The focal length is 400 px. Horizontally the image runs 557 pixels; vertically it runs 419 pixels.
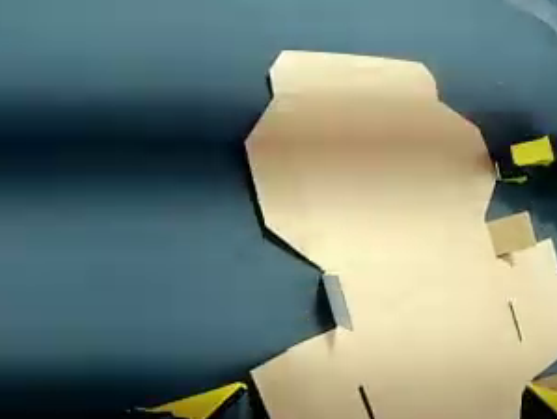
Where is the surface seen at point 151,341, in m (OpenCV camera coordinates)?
(-0.080, 0.075, 0.219)

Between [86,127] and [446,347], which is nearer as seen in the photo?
[86,127]

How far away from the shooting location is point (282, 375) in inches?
9.00

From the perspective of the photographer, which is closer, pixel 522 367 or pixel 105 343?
pixel 105 343

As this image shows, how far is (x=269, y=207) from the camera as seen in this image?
0.267 metres

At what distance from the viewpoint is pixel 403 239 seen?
0.304 m

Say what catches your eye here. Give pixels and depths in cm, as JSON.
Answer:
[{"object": "box", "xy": [384, 226], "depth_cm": 30.1}]

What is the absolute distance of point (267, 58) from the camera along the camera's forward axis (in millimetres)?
310

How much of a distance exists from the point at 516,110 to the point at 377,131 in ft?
0.854

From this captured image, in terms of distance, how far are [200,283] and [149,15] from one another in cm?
21.4

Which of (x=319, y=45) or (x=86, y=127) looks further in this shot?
(x=319, y=45)

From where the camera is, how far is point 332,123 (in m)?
0.311

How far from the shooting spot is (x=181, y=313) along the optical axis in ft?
0.756

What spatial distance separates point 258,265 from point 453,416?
20.5 centimetres

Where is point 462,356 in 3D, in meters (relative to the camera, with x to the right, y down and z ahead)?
(0.153, 0.126, 0.291)

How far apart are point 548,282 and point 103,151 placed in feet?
1.411

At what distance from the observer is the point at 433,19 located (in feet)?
1.391

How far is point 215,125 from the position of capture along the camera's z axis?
27.6 cm
